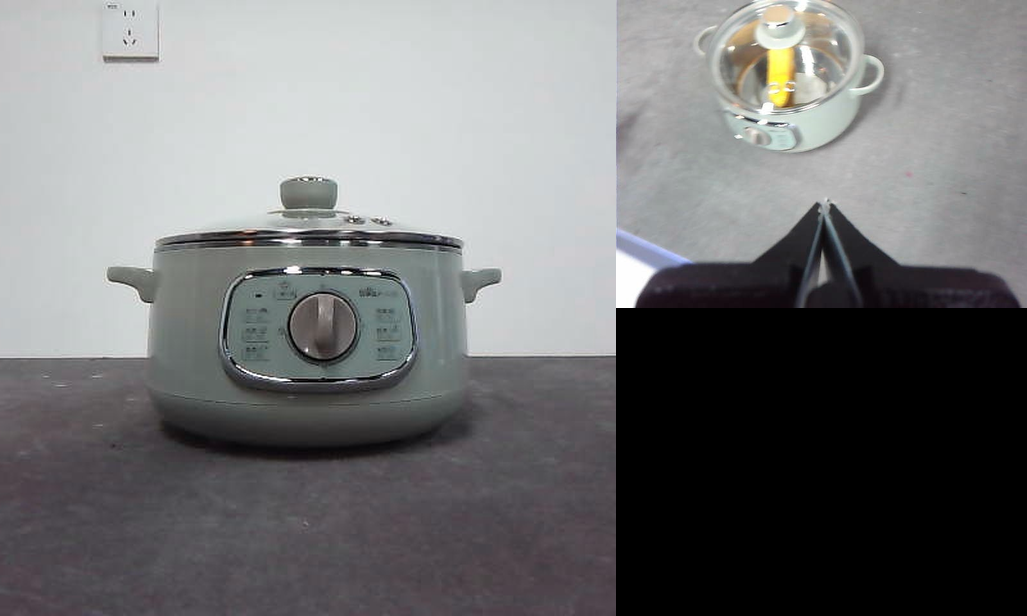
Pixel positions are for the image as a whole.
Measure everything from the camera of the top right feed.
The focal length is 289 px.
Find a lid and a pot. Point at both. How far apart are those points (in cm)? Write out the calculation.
Lid: pixel (786, 57), depth ~ 46.1 cm
Pot: pixel (809, 125), depth ~ 42.4 cm
Gap across the image ~ 11.7 cm
Depth gap = 46.1 - 42.4 = 3.7 cm
Straight-line distance = sqrt(gap across the image**2 + depth gap**2) = sqrt(11.7**2 + 3.7**2) = 12.3 cm
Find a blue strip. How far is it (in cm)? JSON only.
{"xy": [648, 246], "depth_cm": 45.6}
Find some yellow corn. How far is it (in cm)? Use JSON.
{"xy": [781, 77], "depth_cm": 46.9}
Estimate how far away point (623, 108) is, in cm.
57.3
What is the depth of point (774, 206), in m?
0.473
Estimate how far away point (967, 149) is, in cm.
49.7
